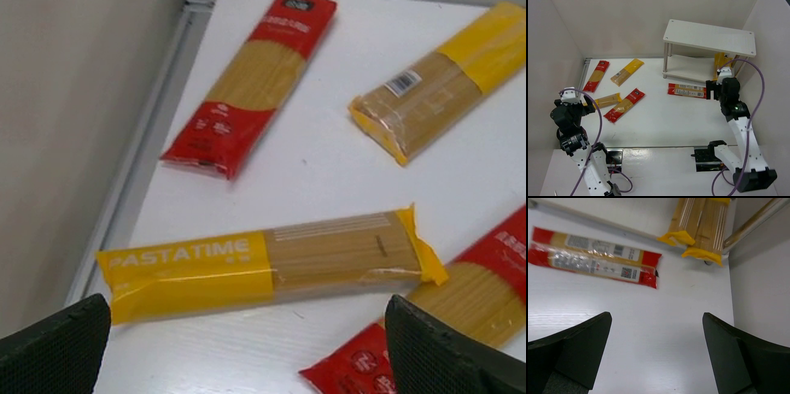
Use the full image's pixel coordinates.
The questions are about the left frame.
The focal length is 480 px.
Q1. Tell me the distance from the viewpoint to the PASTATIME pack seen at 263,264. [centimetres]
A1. Its depth is about 42.4 centimetres.

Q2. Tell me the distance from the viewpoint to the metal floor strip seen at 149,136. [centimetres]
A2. Its depth is about 56.6 centimetres.

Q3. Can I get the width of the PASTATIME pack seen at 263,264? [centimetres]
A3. About 7.0 centimetres, judging by the image.

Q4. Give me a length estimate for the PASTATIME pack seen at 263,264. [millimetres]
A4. Approximately 288 millimetres.

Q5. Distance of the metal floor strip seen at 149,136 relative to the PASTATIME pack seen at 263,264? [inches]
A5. Close to 9.7 inches.

